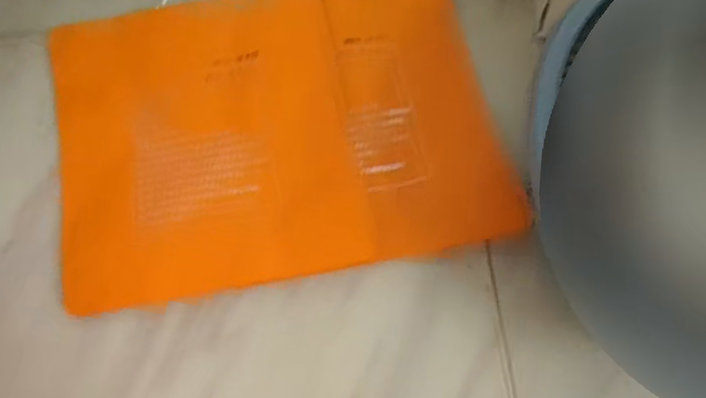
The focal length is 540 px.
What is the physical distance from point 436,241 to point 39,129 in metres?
0.33

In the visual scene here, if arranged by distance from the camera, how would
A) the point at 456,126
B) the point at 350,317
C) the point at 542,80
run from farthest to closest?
the point at 456,126 → the point at 350,317 → the point at 542,80

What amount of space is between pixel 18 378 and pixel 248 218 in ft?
0.65

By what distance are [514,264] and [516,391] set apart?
0.292ft

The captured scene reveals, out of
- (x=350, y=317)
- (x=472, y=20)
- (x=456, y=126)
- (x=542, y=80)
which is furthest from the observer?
(x=472, y=20)

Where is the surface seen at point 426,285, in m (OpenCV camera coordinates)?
(0.053, 0.063, 0.410)

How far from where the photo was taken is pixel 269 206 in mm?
407

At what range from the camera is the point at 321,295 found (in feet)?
1.30

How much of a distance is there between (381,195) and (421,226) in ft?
0.12

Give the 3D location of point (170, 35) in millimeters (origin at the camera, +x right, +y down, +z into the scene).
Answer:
(-149, -134, 422)

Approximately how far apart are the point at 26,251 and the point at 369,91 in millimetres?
295

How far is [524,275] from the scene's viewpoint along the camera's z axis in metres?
0.42

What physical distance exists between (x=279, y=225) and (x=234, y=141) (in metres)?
0.08

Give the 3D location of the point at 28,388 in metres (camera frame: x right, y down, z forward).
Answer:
(-0.227, 0.133, 0.356)

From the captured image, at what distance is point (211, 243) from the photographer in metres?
0.39

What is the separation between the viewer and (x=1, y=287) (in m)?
0.37

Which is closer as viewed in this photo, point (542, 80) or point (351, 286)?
point (542, 80)

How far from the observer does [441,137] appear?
442 mm

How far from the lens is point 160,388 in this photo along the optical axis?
0.37m

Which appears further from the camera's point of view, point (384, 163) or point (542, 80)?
point (384, 163)

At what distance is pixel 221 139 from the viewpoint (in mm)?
418

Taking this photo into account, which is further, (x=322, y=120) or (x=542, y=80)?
(x=322, y=120)

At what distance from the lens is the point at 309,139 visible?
0.42 m
